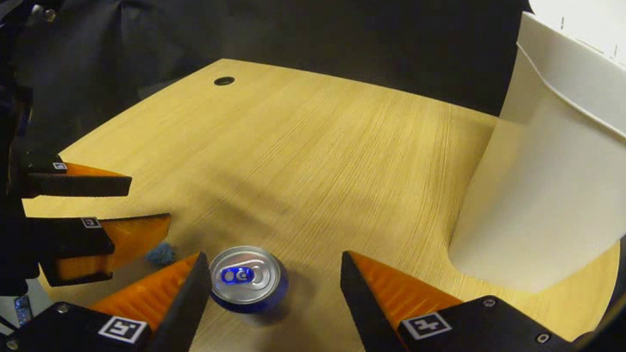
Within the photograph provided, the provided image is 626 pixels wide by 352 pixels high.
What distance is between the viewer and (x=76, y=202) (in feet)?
1.100

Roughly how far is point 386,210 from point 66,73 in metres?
0.835

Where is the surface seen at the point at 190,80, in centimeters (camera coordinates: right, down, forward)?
(-32.6, -28.7, 64.7)

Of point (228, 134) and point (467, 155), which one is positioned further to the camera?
point (228, 134)

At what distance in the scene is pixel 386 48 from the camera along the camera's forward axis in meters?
0.496

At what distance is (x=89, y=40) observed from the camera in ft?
1.560

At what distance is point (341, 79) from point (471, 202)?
1.491ft

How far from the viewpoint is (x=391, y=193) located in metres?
0.365

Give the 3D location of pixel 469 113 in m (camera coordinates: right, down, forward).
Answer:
(0.332, -0.132, 0.497)

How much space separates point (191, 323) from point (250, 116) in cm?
45.9

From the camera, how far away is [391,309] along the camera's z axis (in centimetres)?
9.8

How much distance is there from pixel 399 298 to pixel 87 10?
0.897 metres

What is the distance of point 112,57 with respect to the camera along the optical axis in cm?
56.8

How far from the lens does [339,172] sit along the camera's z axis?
0.397m

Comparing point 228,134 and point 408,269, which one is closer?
point 408,269

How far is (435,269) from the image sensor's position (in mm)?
278

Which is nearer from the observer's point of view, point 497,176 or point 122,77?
point 497,176

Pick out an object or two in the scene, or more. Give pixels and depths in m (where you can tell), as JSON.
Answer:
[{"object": "can", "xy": [247, 277], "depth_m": 0.179}, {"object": "paper", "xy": [162, 253], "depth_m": 0.281}, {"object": "white bin", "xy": [569, 185]}]
